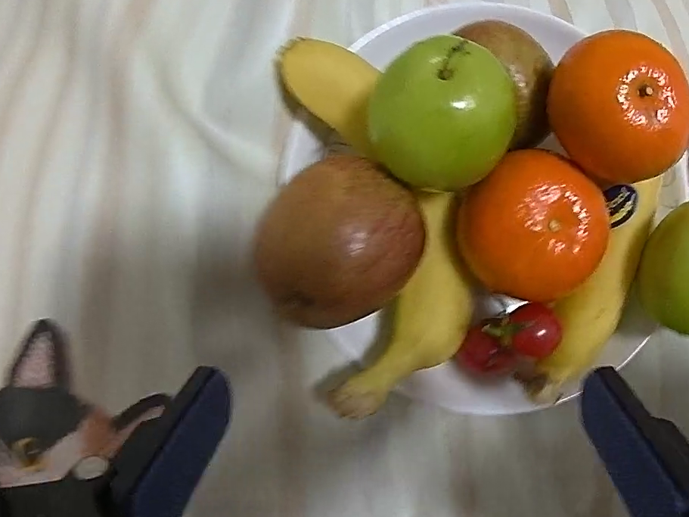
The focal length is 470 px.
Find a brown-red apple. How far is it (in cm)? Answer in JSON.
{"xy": [340, 244], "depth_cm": 16.0}
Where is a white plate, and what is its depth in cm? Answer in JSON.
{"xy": [621, 344], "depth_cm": 21.1}
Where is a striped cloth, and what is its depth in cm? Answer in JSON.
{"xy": [98, 119], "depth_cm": 18.2}
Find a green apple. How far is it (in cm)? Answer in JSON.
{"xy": [442, 111], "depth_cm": 14.9}
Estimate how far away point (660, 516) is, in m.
0.067
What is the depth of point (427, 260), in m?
0.201
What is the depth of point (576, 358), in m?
0.197
